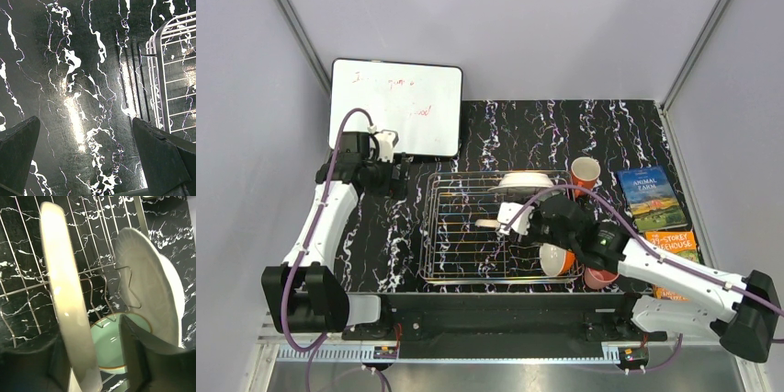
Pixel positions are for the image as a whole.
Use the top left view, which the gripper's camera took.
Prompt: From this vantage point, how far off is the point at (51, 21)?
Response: That's 25.9 centimetres.

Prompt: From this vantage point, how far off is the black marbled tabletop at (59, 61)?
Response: That's 27.3 centimetres.

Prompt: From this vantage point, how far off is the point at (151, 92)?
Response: That's 29.5 centimetres.

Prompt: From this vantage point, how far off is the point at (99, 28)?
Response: That's 26.6 centimetres.

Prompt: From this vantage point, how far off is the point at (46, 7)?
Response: That's 25.4 centimetres.

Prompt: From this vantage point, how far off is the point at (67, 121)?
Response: That's 29.8 centimetres.

